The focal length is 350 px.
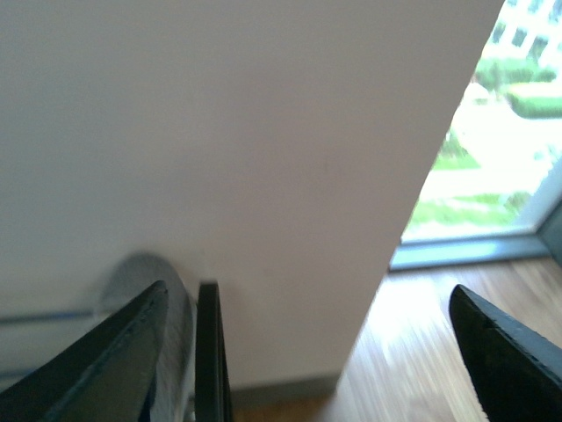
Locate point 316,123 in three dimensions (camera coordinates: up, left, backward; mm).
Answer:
(79, -30, -300)

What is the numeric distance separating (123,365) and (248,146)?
253 millimetres

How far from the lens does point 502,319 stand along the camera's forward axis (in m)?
0.08

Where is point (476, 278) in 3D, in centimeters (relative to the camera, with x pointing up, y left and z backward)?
(-19.6, -60.8, -108.2)

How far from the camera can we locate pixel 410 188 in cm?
37.1

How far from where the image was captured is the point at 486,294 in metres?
1.03

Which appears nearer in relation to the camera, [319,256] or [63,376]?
[63,376]

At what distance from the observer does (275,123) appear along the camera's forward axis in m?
0.29

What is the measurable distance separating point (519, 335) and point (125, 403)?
85 mm

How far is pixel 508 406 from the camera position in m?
0.07

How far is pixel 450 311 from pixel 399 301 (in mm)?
993

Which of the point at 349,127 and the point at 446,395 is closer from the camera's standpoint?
the point at 349,127

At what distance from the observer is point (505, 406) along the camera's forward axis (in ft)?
0.24

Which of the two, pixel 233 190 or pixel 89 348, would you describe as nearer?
pixel 89 348

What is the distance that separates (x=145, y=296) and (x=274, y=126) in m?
0.22

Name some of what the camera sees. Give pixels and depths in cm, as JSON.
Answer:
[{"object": "wall", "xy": [264, 132], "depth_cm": 29.9}]

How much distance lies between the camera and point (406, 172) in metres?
0.35

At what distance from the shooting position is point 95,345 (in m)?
0.07
